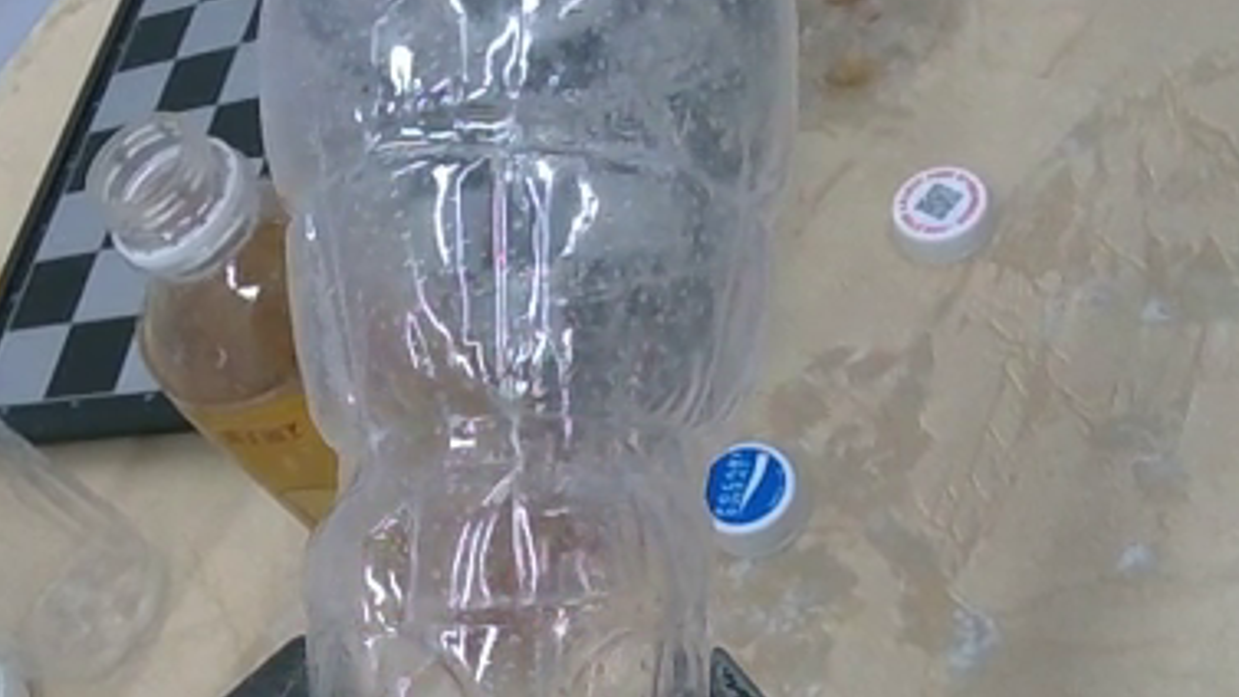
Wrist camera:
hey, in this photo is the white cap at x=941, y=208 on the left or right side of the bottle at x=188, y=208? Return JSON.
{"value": "right"}
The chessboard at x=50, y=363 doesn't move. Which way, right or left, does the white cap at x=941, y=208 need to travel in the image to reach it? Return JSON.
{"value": "left"}
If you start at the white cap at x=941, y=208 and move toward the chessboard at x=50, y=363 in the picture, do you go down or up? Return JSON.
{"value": "down"}
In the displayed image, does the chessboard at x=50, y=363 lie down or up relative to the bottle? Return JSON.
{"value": "down"}
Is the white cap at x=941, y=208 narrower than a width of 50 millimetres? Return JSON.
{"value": true}
